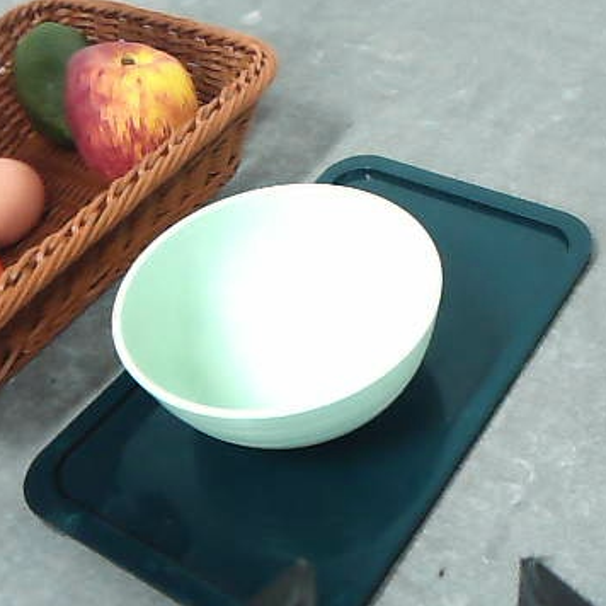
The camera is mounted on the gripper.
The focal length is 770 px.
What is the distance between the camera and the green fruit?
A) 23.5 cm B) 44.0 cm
B) 44.0 cm

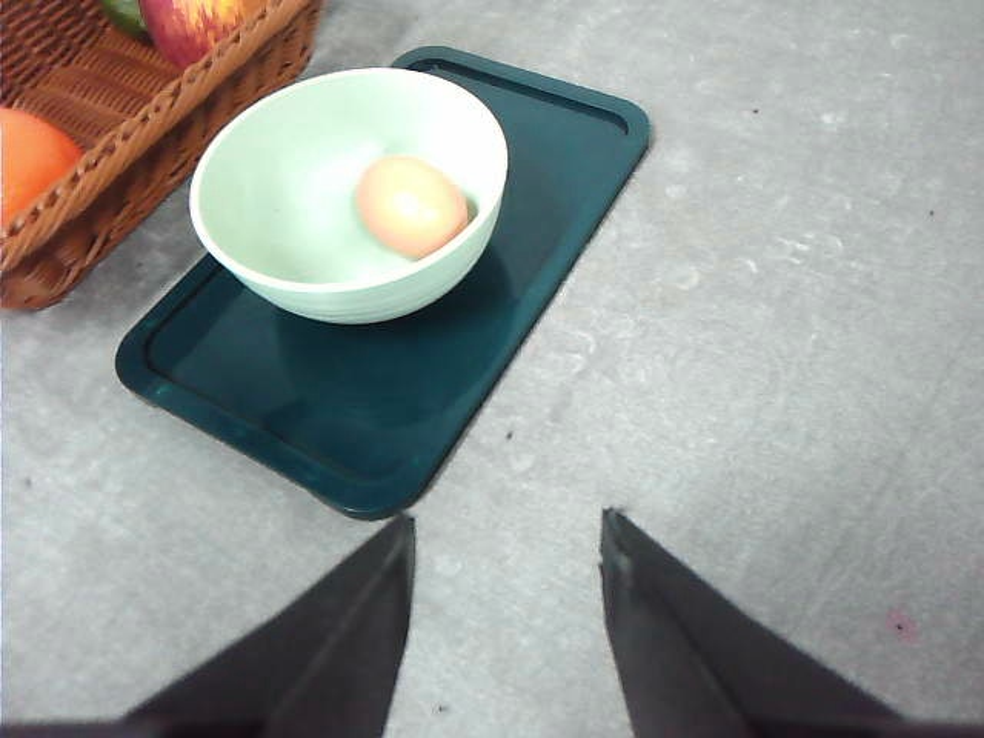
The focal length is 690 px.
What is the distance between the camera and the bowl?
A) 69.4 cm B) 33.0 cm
B) 33.0 cm

